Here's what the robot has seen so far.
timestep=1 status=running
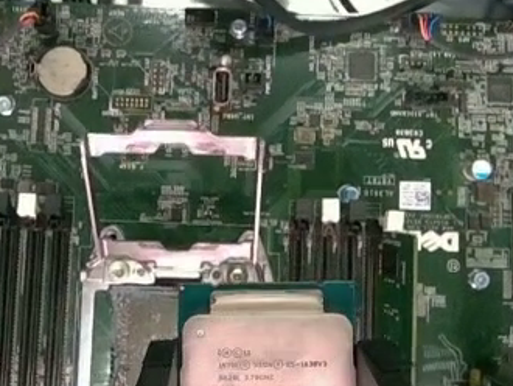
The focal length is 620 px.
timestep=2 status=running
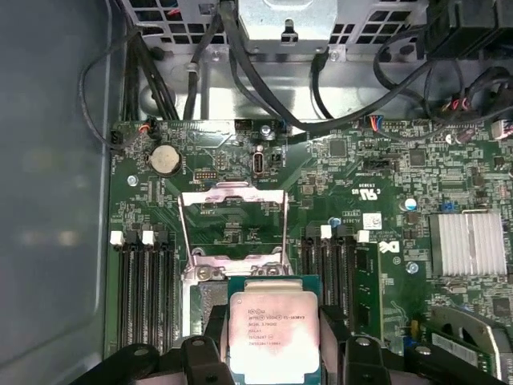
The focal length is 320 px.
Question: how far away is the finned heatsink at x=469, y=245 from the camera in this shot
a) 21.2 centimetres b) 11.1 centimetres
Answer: a

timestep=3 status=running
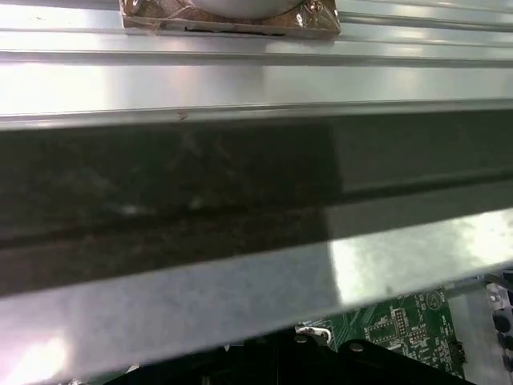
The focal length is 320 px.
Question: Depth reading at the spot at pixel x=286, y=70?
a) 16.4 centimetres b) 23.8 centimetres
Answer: b

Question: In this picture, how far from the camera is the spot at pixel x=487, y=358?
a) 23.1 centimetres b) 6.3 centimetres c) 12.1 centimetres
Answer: a

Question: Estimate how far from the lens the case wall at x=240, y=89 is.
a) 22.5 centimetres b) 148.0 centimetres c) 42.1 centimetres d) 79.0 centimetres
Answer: a

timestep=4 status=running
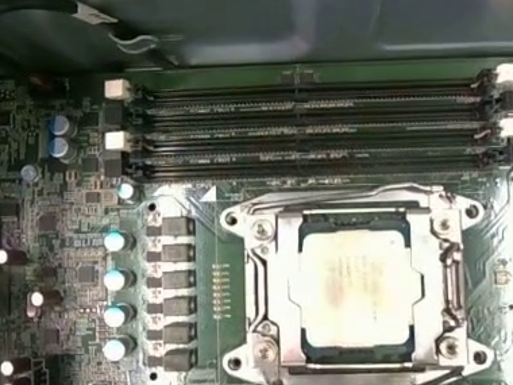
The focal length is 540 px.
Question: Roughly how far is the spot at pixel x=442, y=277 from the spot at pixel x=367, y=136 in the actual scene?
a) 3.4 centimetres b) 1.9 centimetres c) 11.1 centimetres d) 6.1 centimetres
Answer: d

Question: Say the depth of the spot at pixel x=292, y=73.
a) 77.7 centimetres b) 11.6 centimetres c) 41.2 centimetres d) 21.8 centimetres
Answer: d

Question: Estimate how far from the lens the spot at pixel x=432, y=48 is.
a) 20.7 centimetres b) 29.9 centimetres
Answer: a

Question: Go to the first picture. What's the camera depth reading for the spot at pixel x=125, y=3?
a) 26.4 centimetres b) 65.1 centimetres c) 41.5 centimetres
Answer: a

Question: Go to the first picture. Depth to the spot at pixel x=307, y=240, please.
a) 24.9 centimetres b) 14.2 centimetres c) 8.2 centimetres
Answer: a

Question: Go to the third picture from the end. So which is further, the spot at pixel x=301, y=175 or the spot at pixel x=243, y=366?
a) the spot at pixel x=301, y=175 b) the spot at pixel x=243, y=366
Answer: a

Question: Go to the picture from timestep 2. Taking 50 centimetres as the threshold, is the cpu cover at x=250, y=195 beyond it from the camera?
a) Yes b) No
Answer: b

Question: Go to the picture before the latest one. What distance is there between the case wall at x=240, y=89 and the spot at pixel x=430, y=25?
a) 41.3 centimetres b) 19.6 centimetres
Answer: b

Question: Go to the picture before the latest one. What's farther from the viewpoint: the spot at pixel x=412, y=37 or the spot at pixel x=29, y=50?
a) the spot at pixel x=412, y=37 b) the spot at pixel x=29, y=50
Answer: a

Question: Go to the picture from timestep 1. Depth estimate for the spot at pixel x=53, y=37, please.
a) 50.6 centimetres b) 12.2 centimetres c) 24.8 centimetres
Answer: c

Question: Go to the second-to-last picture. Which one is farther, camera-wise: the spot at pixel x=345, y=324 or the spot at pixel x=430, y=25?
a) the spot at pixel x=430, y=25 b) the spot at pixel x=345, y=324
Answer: a

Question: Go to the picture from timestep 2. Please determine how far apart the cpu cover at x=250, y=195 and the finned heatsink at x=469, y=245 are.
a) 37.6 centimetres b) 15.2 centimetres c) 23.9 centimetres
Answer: b

